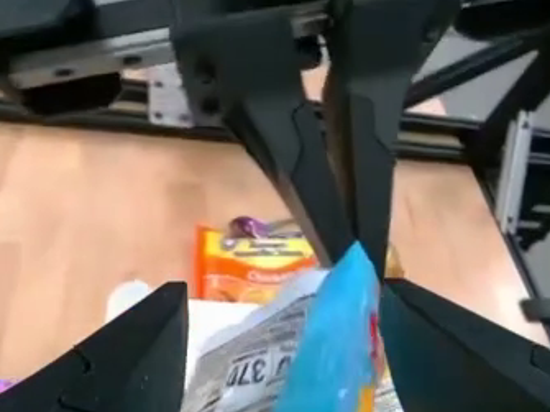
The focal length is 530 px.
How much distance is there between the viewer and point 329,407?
105mm

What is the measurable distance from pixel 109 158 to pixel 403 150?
1.228ft

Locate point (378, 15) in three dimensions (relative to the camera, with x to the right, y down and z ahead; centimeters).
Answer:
(2.6, -4.8, 13.6)

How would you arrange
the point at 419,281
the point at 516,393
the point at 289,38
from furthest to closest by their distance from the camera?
the point at 419,281 > the point at 289,38 > the point at 516,393

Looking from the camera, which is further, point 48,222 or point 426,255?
point 426,255

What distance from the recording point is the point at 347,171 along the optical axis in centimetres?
14.3

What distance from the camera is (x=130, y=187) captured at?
562 millimetres

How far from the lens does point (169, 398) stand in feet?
0.29

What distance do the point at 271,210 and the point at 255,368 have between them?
1.517 ft

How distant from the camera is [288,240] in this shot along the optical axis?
538 millimetres

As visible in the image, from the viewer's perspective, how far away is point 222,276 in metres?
0.50

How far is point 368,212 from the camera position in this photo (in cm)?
14.0

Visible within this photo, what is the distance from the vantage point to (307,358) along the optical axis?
114 mm

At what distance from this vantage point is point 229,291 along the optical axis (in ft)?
1.62

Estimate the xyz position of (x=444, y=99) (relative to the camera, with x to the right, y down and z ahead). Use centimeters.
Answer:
(24.6, -15.7, 80.3)

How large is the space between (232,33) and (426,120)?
657 millimetres

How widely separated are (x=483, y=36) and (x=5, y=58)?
15.1 centimetres

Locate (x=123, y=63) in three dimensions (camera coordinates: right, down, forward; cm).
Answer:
(-4.4, -4.2, 15.2)

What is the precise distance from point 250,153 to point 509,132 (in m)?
0.62

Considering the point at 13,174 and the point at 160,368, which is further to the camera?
the point at 13,174

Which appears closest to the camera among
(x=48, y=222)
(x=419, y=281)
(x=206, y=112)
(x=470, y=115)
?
(x=206, y=112)

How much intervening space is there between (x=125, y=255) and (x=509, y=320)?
422 millimetres

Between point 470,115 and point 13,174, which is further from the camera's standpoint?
point 470,115
